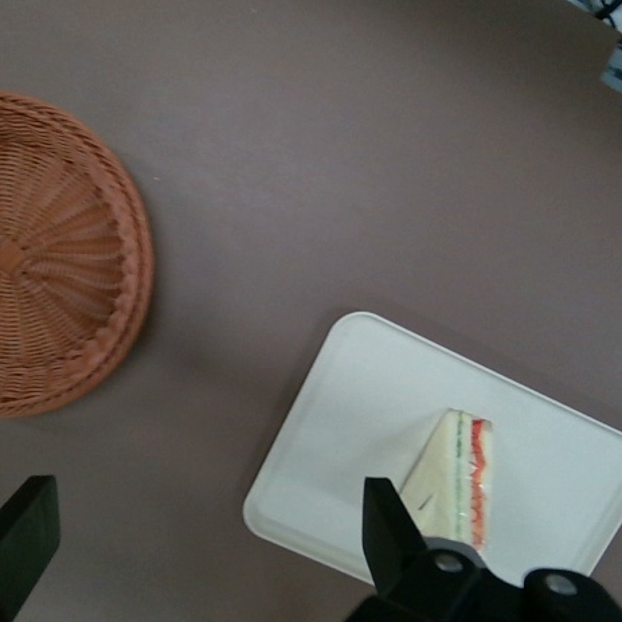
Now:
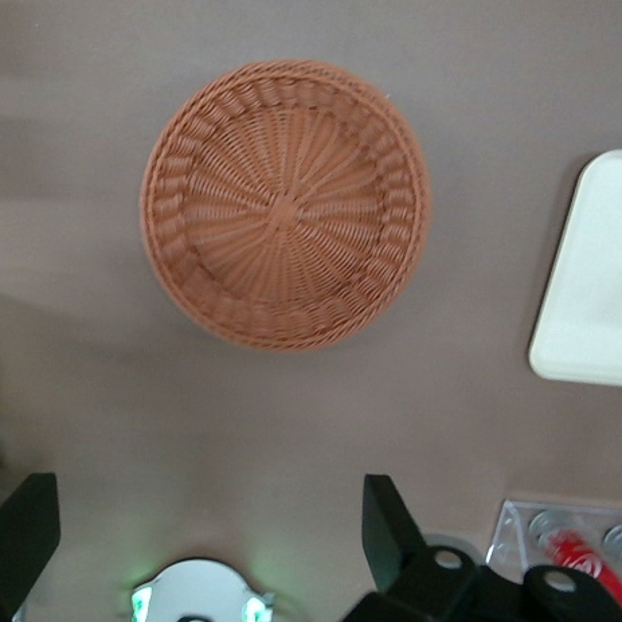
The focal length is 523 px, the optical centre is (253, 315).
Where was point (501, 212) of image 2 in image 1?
[247, 338]
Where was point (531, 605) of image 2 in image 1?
on the gripper
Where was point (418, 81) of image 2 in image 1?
[191, 175]
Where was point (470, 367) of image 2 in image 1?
[180, 497]
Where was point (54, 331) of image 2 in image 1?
out of view
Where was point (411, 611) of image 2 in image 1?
on the gripper
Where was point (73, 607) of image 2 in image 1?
out of view
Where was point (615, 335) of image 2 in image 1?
[341, 511]
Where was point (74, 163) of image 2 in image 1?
out of view
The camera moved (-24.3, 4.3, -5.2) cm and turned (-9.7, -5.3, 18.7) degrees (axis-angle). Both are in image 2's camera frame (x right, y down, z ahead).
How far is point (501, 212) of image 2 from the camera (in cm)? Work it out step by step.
In image 1: (247, 338)
Lens distortion: small
With the camera's turn undone = (247, 338) rotated by (9.7, 5.3, -18.7) degrees = (288, 243)
Parallax in x = 288 - 501 = -213 px
Pixels from centre = 288 - 253 = 35 px
Depth = (focal length · move right - pixels from centre · move ahead) / parallax = (523 · (-24.3) - 35 · (-5.2)) / (-213) = (-12708.9 - (-182)) / (-213) = -12526.9 / (-213) = 58.8 cm
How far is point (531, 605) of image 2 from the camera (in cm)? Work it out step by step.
In image 1: it moves with the camera, so can't triangulate
Depth ≈ 9.4 cm
